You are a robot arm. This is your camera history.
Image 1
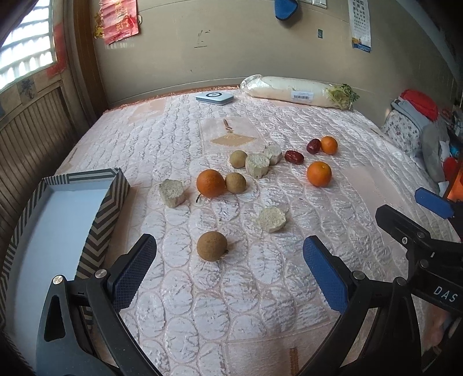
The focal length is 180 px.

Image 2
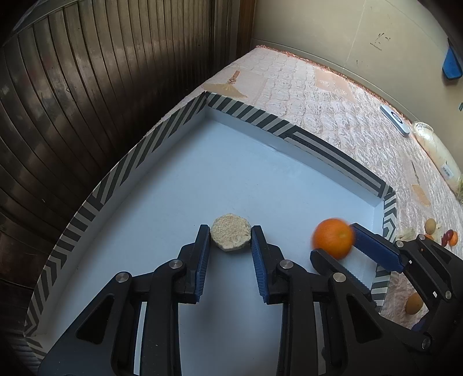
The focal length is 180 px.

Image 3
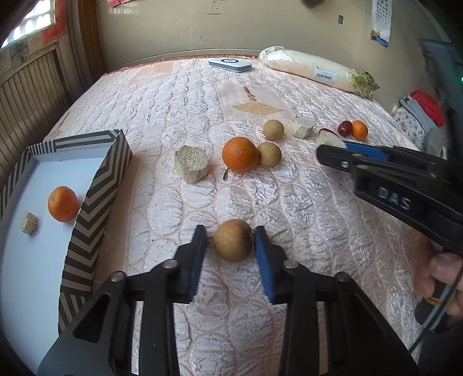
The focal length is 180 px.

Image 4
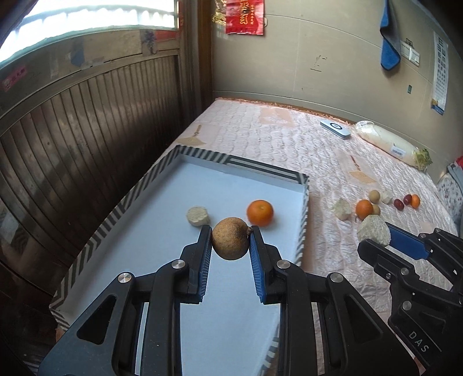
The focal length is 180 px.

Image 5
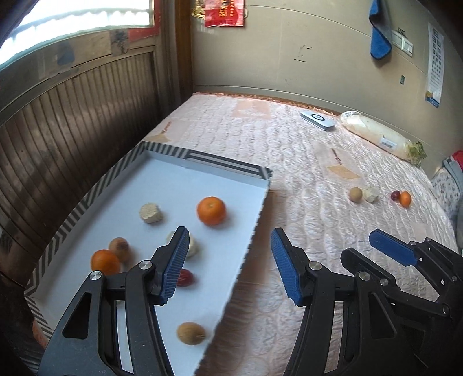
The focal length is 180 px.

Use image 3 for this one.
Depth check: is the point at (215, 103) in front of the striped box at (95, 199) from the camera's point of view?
No
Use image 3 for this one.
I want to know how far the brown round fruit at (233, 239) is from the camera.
Somewhere near 107mm.
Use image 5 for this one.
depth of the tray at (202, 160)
I'd estimate 261mm.
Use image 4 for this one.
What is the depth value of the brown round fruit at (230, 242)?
Somewhere near 103mm.
